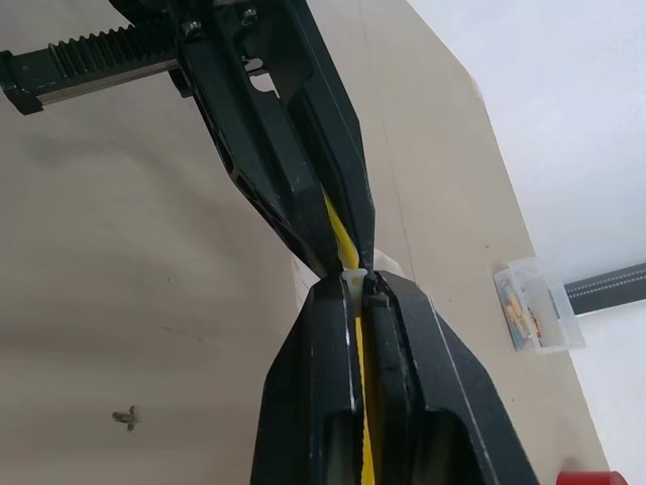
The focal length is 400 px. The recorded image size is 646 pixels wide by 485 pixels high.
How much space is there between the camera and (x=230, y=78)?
10.5 cm

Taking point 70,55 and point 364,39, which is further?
point 364,39

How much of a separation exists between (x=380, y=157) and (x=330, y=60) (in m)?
0.250

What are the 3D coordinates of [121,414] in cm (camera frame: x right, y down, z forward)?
(-6.5, 5.7, 13.0)

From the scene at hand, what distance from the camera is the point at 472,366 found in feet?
0.211

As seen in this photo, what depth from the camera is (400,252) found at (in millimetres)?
315

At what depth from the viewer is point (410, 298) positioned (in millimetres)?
77

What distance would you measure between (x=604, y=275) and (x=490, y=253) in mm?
390

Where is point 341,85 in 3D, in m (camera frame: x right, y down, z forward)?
(0.007, -0.044, 0.110)

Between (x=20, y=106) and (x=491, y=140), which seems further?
(x=491, y=140)

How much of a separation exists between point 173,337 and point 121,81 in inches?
3.62

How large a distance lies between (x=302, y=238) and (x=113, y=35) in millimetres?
78

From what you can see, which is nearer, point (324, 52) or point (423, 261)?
point (324, 52)

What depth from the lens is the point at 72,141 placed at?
15.0cm

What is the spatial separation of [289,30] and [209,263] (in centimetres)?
10.5

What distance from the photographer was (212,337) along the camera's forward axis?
0.164 m

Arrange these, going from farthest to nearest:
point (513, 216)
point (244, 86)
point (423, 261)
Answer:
1. point (513, 216)
2. point (423, 261)
3. point (244, 86)

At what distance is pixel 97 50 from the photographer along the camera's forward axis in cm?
10.8

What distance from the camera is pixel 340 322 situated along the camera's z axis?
7.1 cm

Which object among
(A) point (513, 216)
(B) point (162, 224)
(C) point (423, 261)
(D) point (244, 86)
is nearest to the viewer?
(D) point (244, 86)

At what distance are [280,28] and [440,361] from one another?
96 mm

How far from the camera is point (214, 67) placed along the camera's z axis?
0.105 metres

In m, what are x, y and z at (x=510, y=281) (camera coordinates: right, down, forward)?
(0.222, 0.045, 0.455)
